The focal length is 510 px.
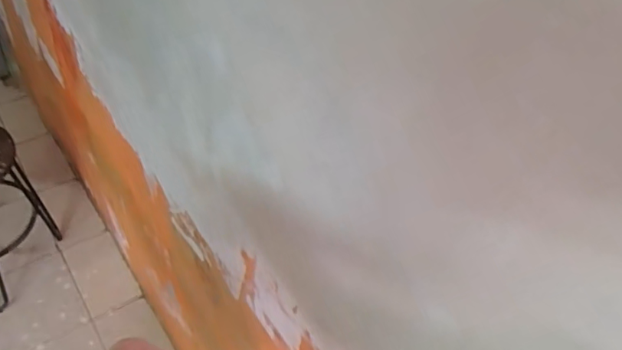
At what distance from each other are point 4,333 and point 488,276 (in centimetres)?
148.2

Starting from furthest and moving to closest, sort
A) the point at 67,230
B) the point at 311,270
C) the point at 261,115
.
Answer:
the point at 67,230
the point at 311,270
the point at 261,115

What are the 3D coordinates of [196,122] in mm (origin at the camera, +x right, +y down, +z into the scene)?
(-170, -78, 750)

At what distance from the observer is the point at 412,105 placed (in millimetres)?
361

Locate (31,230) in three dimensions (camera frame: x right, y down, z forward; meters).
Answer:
(-0.853, 0.169, 1.508)

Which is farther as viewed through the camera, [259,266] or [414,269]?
[259,266]

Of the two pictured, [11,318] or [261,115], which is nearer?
[261,115]

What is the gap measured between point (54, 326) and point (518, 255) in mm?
1459

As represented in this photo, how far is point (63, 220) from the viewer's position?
172.8 centimetres

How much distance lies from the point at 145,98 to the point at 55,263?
976 millimetres

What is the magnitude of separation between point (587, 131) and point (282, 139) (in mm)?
296

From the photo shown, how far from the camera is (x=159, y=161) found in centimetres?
87.6

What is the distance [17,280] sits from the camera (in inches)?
58.09

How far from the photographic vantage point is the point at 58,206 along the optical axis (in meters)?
1.819

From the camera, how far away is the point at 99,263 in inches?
63.34

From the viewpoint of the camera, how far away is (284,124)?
0.494 m

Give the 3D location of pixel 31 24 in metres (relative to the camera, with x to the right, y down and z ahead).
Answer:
(-0.832, -0.450, 1.453)

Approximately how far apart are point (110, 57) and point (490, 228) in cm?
75.0

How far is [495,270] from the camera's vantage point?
0.352 m

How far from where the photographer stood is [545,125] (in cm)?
28.3

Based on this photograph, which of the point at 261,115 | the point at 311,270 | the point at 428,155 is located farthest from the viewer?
the point at 311,270

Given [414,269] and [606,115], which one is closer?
[606,115]

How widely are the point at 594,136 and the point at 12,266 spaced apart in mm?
1641
